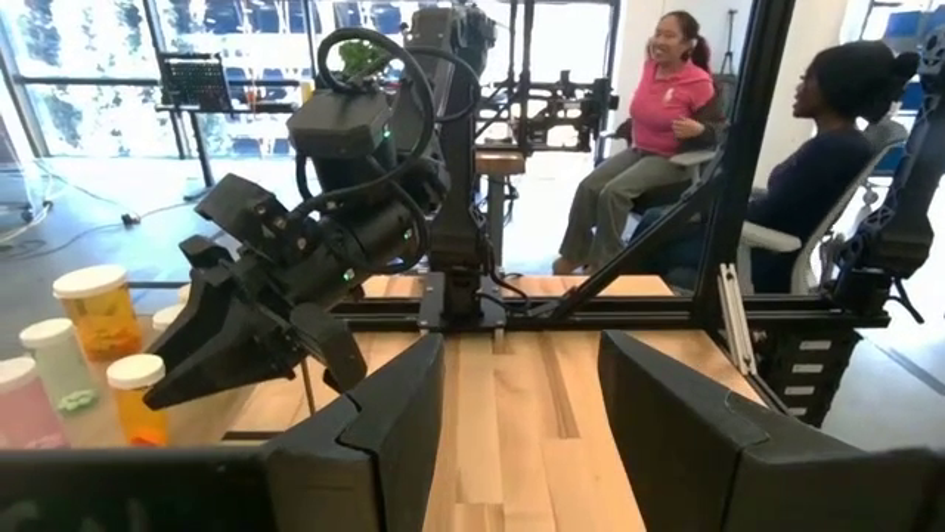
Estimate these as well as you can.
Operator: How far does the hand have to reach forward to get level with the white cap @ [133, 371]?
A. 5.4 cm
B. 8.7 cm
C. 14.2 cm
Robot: C
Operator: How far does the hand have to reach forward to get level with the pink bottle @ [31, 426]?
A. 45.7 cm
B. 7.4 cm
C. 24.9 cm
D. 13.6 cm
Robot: D
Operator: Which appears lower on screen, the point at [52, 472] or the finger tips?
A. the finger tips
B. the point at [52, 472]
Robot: B
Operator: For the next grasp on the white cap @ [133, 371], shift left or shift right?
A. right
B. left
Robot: B
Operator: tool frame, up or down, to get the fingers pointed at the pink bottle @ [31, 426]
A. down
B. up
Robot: A
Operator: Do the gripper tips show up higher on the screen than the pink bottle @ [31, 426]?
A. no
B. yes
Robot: B
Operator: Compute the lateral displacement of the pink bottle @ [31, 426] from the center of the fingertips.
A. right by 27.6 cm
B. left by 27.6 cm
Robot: B
